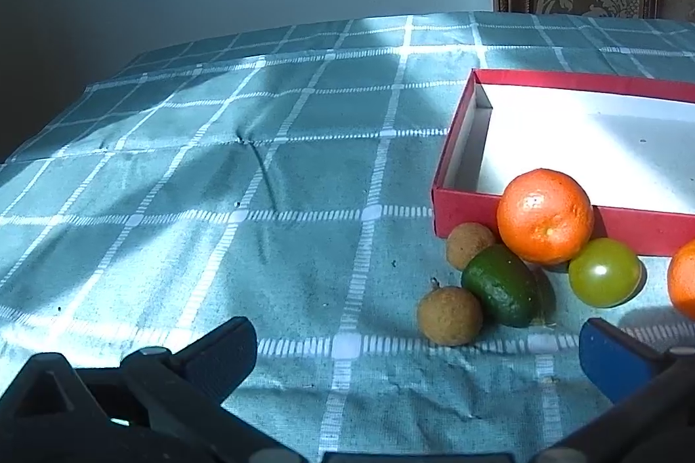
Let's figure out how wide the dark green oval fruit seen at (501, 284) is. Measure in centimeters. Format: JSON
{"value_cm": 3.0}
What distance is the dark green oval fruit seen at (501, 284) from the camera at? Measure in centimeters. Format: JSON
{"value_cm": 21.4}
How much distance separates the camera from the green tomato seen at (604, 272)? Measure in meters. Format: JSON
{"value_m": 0.214}
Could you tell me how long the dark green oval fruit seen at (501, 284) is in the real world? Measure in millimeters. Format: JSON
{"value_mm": 44}
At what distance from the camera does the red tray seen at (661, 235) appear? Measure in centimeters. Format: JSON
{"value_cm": 23.8}
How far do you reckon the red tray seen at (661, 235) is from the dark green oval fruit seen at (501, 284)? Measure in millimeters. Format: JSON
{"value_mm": 97}
